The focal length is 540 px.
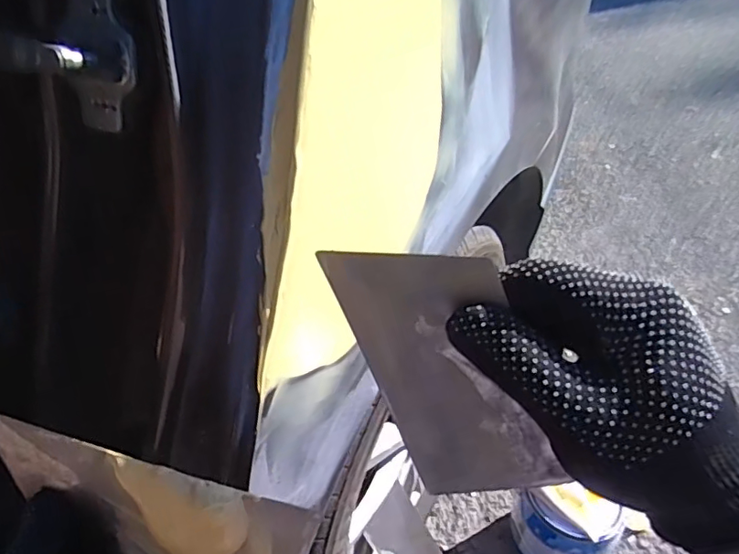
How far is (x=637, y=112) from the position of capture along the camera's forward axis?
253.5 centimetres

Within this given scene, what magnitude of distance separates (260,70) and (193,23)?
0.036 m

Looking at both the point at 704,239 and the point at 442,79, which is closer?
the point at 442,79

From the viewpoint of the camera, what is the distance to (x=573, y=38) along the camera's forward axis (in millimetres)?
927

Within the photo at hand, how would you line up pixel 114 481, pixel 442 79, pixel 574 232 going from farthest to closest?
1. pixel 574 232
2. pixel 442 79
3. pixel 114 481

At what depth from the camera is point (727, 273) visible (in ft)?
5.222

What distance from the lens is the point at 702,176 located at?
2069mm

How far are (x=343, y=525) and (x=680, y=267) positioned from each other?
1.407 metres

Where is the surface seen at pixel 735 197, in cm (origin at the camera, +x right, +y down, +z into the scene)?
(127.0, -27.4, 193.3)

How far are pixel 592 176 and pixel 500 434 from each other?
1994 mm

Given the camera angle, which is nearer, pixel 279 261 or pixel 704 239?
pixel 279 261

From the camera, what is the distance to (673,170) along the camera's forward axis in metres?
2.096

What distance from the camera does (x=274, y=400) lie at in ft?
1.048

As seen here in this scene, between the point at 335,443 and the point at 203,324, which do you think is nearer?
the point at 203,324

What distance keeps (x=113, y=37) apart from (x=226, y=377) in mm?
179

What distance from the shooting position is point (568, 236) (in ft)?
5.721

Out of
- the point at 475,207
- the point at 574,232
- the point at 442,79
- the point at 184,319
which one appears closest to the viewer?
the point at 184,319

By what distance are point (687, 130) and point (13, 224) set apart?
2706mm

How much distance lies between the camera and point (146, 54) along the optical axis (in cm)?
24.1

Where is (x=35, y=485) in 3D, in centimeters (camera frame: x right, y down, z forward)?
(-17.4, 10.9, 27.6)

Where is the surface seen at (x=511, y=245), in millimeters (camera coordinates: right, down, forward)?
(254, -56, 981)

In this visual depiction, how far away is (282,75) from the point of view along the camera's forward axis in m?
0.260

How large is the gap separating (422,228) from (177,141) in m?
0.202
